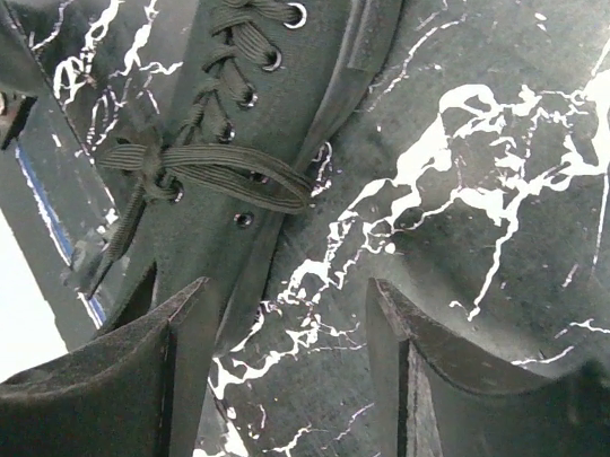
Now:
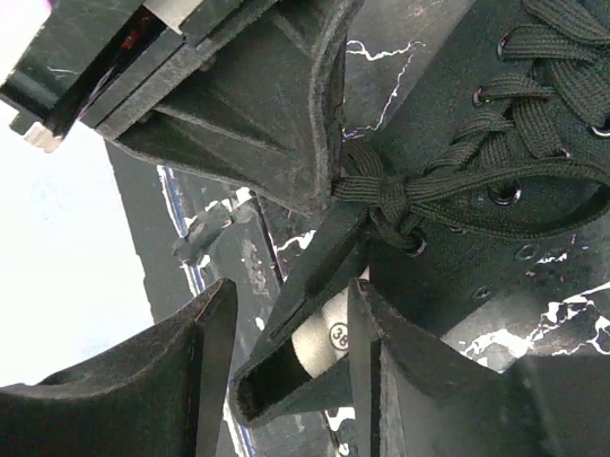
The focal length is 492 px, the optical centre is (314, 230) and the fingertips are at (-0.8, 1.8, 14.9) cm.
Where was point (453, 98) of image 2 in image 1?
[195, 77]
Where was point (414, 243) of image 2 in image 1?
[174, 192]
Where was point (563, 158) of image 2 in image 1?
[252, 95]
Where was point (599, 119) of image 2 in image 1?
[263, 58]
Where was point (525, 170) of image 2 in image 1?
[230, 112]
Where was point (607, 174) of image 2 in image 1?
[287, 98]
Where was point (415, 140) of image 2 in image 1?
[179, 114]
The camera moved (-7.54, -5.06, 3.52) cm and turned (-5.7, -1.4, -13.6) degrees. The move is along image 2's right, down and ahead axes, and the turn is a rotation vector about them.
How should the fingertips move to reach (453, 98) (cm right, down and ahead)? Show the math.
Match in image 1: (195, 77)
Lens distortion: small
With the camera's turn undone = (195, 77) rotated by (5.7, 1.4, 13.6) degrees = (250, -1)
Disparity in x = 250 - 453 = -203 px
Pixels from centre = 250 - 314 = -64 px
Depth = (focal length × move right - pixels from centre × move ahead) / disparity = (492 × (-7.54) - (-64) × 3.52) / (-203) = (-3709.68 - (-225.28)) / (-203) = -3484.4 / (-203) = 17.2 cm
Right of the camera = (x - centre x) × depth / focal length = (453 - 314) × 17.2 / 492 = 4.9 cm
Down from the camera = (y - centre y) × depth / focal length = (98 - 230) × 17.2 / 492 = -4.6 cm
From the fingertips = (right, down, depth) - fingertips = (4.9, -4.6, 17.2) - (-0.8, 1.8, 14.9) = (5.7, -6.4, 2.3) cm
Would the fingertips close on that exact spot? no
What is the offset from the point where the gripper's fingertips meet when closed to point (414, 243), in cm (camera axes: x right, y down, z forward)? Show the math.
Match in image 1: (174, 192)
Lens distortion: small
With the camera's turn undone = (174, 192) rotated by (5.7, 1.4, 13.6) degrees = (203, 112)
Disparity in x = 203 - 414 = -211 px
Pixels from centre = 203 - 314 = -111 px
Depth = (focal length × move right - pixels from centre × move ahead) / disparity = (492 × (-7.54) - (-111) × 3.52) / (-211) = (-3709.68 - (-390.72)) / (-211) = -3318.96 / (-211) = 15.7 cm
Right of the camera = (x - centre x) × depth / focal length = (414 - 314) × 15.7 / 492 = 3.2 cm
Down from the camera = (y - centre y) × depth / focal length = (243 - 230) × 15.7 / 492 = 0.4 cm
From the fingertips = (right, down, depth) - fingertips = (3.2, 0.4, 15.7) - (-0.8, 1.8, 14.9) = (4.0, -1.4, 0.8) cm
Would the fingertips close on that exact spot? maybe
